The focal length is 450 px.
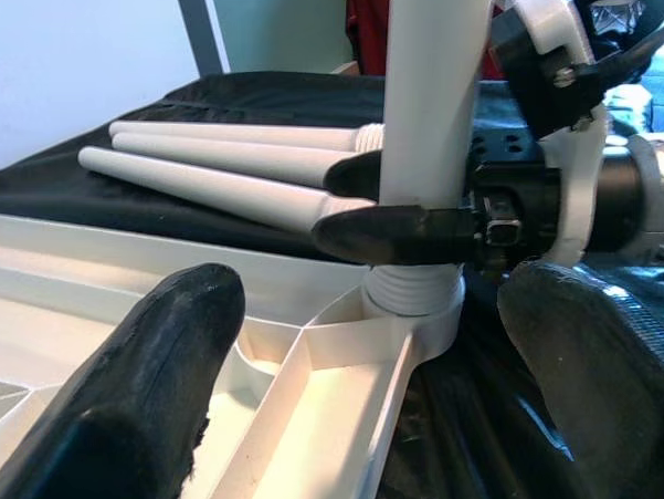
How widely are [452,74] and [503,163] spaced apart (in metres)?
0.04

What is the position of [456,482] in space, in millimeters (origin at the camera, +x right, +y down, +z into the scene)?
(49, 91, 172)

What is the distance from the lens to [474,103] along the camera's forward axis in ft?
0.58

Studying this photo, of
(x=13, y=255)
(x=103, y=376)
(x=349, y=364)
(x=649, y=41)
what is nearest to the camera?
(x=103, y=376)

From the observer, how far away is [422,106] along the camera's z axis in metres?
0.17

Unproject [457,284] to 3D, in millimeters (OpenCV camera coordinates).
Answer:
(64, 18, 224)

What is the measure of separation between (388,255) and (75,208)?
34.7 cm

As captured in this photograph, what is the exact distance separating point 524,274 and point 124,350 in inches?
3.04

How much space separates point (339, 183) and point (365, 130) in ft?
0.54

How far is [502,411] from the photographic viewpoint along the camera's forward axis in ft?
0.63

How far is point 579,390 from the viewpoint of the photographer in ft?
0.25

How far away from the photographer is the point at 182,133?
48.8cm

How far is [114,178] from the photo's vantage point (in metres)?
0.47

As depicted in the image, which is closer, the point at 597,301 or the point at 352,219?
the point at 597,301

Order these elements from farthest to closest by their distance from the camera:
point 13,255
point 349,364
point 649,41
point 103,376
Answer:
point 13,255 → point 349,364 → point 649,41 → point 103,376

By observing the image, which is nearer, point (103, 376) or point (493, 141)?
point (103, 376)

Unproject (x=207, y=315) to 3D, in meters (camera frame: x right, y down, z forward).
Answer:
(-0.023, 0.012, 0.082)

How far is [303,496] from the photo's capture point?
17.5 cm

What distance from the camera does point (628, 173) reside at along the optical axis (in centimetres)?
17.7

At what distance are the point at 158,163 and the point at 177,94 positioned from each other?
32.1 cm

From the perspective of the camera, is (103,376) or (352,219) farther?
(352,219)

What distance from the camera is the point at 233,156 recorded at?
425 mm

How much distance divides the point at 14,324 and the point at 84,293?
5.1 centimetres
